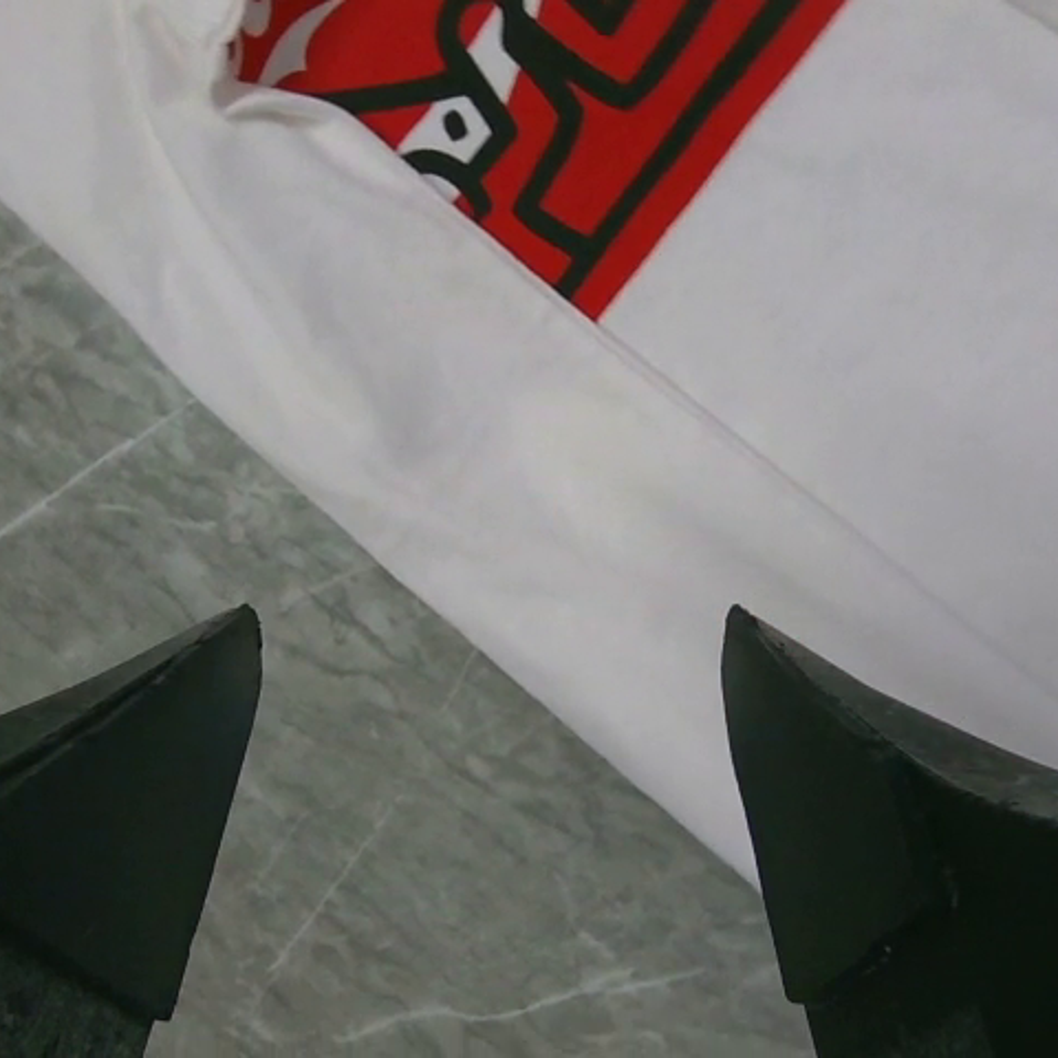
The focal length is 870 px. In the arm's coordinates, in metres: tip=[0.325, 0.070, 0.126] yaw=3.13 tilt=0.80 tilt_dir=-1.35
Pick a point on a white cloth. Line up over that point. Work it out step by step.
White cloth: at (884, 406)
Going straight down, the gripper lands at: (589, 548)
Offset right in the image ~ 0.081 m
Offset up in the image ~ 0.042 m
Image right, in the arm's axes = (cos(yaw), sin(yaw)) = (cos(3.13), sin(3.13)) = (-1.000, 0.012)
Image up, in the arm's axes = (-sin(yaw), cos(yaw)) = (-0.012, -1.000)
Move = offset right * image right + offset up * image up = 0.081 * (-1.000, 0.012) + 0.042 * (-0.012, -1.000) = (-0.082, -0.041) m
Goal = tip + move = (0.325, 0.070) + (-0.082, -0.041) = (0.243, 0.029) m
Length of the move = sqrt((-0.082)**2 + (-0.041)**2) = 0.092 m
Lined up before the move (within 0.02 m)? 0.092 >= 0.02, so no
